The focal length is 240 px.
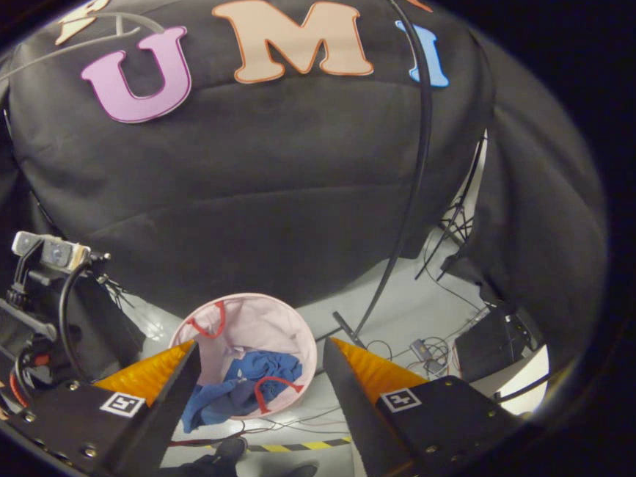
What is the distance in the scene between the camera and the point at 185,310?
0.873 meters

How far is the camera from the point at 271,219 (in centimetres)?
67.6

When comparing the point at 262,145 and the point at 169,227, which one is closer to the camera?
the point at 262,145

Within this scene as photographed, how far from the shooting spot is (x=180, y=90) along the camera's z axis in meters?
0.370

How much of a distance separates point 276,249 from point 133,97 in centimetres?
67.1

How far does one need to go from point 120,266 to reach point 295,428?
100.6cm

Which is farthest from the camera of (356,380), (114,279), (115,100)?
(114,279)

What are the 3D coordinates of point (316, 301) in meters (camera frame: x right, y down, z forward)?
(0.002, 0.379, 1.213)

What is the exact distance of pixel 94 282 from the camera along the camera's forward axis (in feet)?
1.798

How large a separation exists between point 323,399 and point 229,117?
1149 mm

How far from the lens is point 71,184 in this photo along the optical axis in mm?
368

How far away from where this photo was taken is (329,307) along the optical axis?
3.891 ft

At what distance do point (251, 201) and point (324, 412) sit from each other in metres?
0.960

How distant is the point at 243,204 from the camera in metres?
0.619

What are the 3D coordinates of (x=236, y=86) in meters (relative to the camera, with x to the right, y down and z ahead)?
(-0.154, -0.397, 0.409)

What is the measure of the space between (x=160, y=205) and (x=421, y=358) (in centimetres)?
126.5

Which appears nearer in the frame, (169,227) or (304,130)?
(304,130)

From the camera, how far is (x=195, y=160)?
499mm

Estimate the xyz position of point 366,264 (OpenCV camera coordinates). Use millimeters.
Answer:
(210, 122, 988)

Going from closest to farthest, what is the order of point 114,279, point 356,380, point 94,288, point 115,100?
point 356,380 → point 115,100 → point 94,288 → point 114,279

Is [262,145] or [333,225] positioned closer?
[262,145]

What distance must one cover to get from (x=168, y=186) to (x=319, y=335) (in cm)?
99.3

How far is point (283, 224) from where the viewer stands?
2.309ft
